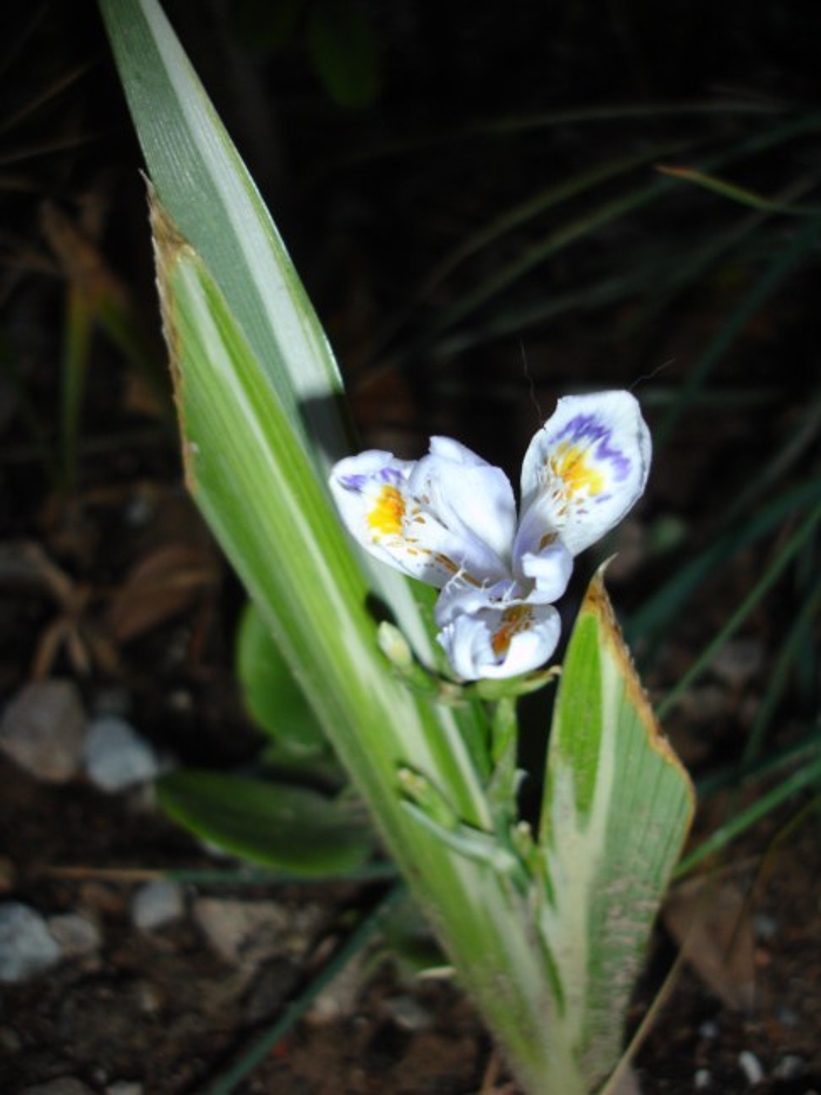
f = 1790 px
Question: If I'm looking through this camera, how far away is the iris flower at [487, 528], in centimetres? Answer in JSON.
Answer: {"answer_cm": 25.9}

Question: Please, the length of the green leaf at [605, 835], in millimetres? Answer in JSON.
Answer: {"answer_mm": 81}

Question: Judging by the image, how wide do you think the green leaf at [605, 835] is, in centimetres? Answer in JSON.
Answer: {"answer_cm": 2.1}

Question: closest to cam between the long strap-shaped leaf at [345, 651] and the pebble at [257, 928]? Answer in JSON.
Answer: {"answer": "long strap-shaped leaf"}

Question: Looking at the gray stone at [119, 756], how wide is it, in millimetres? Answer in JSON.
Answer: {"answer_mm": 15}

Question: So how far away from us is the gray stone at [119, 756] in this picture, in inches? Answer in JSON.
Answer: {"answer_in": 15.7}

